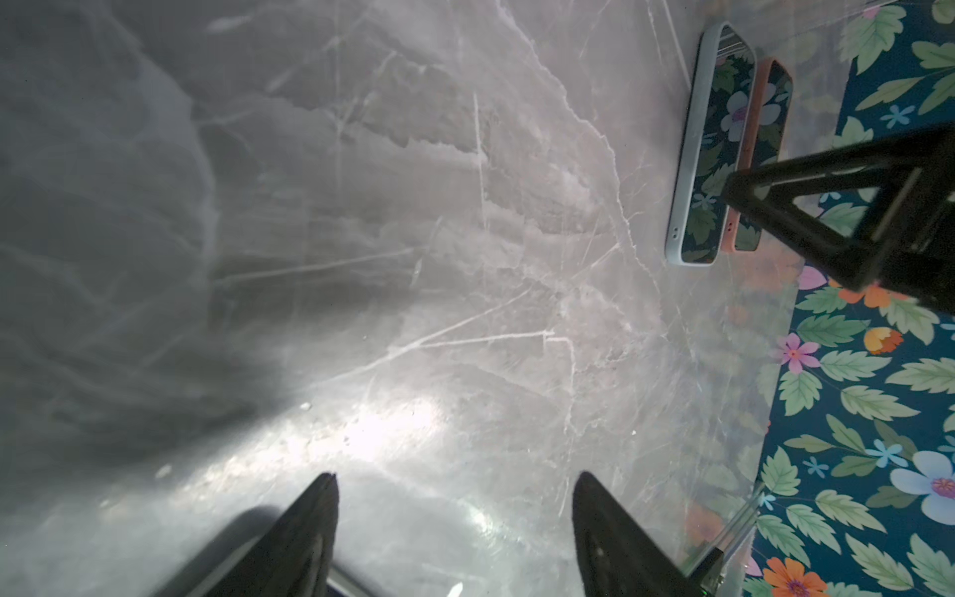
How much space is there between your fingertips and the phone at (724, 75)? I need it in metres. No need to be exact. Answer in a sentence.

The gap from the gripper tips to the phone at (724, 75) is around 0.30 metres.

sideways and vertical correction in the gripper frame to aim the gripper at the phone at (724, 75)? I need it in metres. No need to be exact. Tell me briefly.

Go 0.19 metres right and 0.12 metres up.

